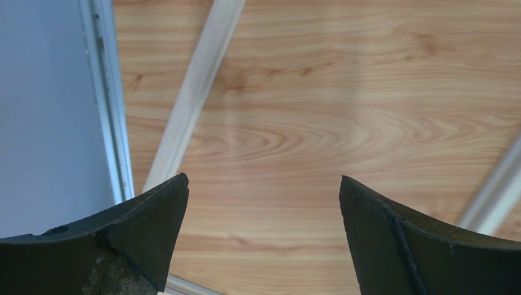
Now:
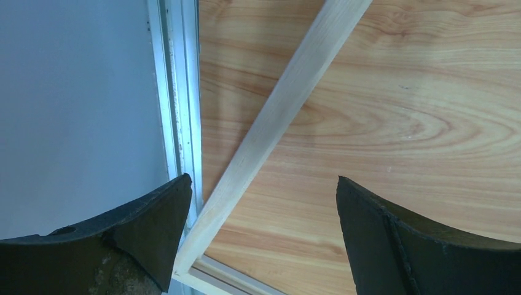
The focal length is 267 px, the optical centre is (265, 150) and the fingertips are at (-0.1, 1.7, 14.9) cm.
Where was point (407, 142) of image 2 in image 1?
[262, 152]
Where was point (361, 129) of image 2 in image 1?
[232, 146]
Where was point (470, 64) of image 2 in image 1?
[281, 100]
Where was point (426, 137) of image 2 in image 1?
[272, 146]
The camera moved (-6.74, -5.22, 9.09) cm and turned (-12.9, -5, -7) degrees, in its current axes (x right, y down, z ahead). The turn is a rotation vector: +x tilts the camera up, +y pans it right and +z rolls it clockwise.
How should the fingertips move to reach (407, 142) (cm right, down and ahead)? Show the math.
Same point in image 1: (262, 152)
Lens distortion: small
Corrected for the turn = (262, 152) rotated by (12.9, 5, 7) degrees = (289, 92)
Parallax in x = 289 - 407 = -118 px
Pixels from centre = 289 - 265 = 24 px
Depth = (focal length × move right - pixels from centre × move ahead) / parallax = (267 × (-6.74) - 24 × 9.09) / (-118) = (-1799.58 - 218.16) / (-118) = -2017.74 / (-118) = 17.1 cm
Right of the camera = (x - centre x) × depth / focal length = (407 - 265) × 17.1 / 267 = 9.1 cm
Down from the camera = (y - centre y) × depth / focal length = (142 - 150) × 17.1 / 267 = -0.5 cm
Offset = (right, down, depth) - fingertips = (9.1, -0.5, 17.1) - (-0.1, 1.7, 14.9) = (9.2, -2.2, 2.2) cm
Would closing now pinch that exact spot? no
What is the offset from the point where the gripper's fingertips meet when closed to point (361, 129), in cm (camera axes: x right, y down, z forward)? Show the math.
Same point in image 1: (232, 146)
Lens distortion: small
Corrected for the turn = (232, 146) rotated by (12.9, 5, 7) degrees = (259, 82)
Parallax in x = 259 - 361 = -102 px
Pixels from centre = 259 - 265 = -6 px
Depth = (focal length × move right - pixels from centre × move ahead) / parallax = (267 × (-6.74) - (-6) × 9.09) / (-102) = (-1799.58 - (-54.54)) / (-102) = -1745.04 / (-102) = 17.1 cm
Right of the camera = (x - centre x) × depth / focal length = (361 - 265) × 17.1 / 267 = 6.1 cm
Down from the camera = (y - centre y) × depth / focal length = (129 - 150) × 17.1 / 267 = -1.3 cm
Offset = (right, down, depth) - fingertips = (6.1, -1.3, 17.1) - (-0.1, 1.7, 14.9) = (6.2, -3.0, 2.2) cm
Would closing now pinch that exact spot? no
